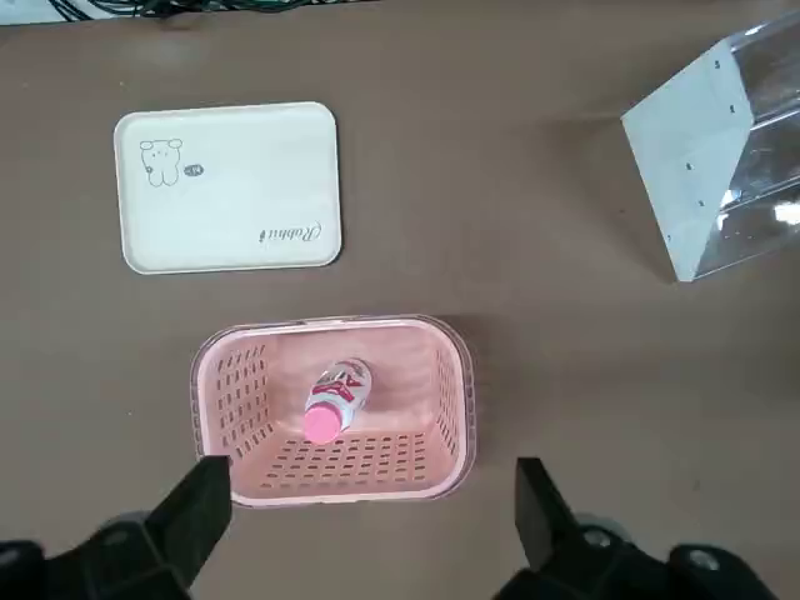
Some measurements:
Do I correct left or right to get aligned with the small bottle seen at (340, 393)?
Left, judging by the image.
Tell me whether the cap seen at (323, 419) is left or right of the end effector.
Hmm, left.
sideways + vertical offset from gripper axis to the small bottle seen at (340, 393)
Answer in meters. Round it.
Move 0.06 meters left and 0.09 meters down.
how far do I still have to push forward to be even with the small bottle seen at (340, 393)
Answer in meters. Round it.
Approx. 0.35 meters.
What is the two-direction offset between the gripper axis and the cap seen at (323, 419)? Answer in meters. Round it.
The gripper should go 0.07 meters left and 0.10 meters down.
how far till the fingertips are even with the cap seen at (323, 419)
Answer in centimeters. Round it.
Around 31 centimeters to go.
